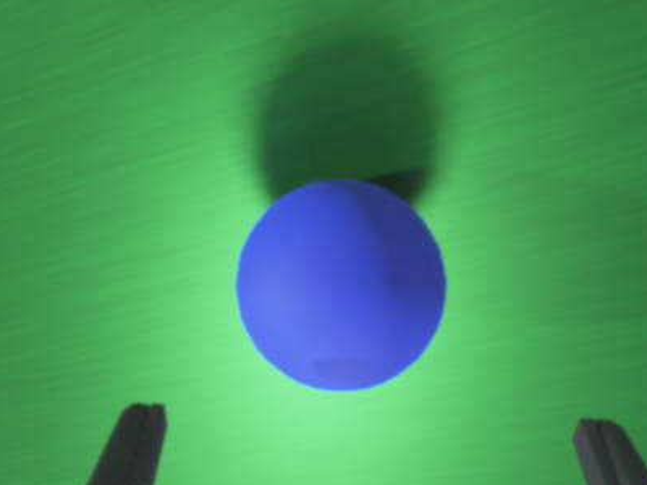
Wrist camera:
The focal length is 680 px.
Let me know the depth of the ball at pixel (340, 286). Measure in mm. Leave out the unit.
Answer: 118
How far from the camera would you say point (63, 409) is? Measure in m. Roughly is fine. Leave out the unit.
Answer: 0.20
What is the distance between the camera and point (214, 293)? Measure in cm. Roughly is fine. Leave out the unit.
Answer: 17
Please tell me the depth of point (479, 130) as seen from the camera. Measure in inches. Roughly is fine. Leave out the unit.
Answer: 6
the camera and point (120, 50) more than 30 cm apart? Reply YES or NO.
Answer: NO
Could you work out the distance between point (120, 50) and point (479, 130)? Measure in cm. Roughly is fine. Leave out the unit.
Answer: 7
